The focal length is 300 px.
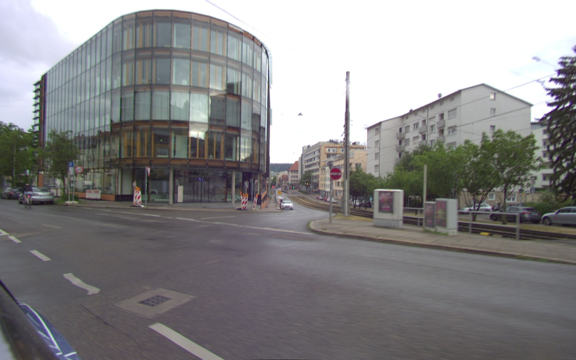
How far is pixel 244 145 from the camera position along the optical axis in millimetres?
35583

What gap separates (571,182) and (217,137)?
35.2 m

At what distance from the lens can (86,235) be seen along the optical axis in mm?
9513

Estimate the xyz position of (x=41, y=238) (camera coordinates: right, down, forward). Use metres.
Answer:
(-7.28, 1.74, 8.99)

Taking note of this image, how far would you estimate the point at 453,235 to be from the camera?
1015 cm

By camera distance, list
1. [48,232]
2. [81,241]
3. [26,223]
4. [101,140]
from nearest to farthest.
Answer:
1. [81,241]
2. [48,232]
3. [26,223]
4. [101,140]

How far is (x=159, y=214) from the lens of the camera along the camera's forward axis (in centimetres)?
1884

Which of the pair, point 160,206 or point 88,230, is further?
point 160,206

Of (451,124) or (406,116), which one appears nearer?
(451,124)

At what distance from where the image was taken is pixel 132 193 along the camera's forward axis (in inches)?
1152

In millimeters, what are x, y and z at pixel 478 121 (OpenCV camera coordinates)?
(32125, -9123, 49272)

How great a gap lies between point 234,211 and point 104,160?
1364 centimetres

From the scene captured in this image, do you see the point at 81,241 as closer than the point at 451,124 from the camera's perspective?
Yes

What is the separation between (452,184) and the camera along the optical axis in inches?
1067

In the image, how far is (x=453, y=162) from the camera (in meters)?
26.0

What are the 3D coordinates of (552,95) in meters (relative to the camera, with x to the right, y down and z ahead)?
(28.09, -8.48, 31.24)

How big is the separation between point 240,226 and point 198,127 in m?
17.2

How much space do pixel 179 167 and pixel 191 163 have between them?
1.09 meters

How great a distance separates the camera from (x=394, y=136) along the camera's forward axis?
2637 inches

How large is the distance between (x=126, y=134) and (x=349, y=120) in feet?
66.0

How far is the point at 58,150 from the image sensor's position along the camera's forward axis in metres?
26.5

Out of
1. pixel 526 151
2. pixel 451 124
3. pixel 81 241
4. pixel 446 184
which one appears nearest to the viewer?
pixel 81 241

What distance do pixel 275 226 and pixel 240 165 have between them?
17.8 m
